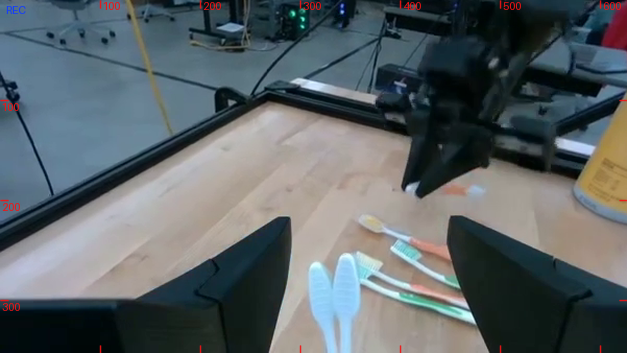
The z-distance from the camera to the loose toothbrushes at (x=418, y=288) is 34.6 cm.
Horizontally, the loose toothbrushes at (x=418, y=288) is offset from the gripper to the right.
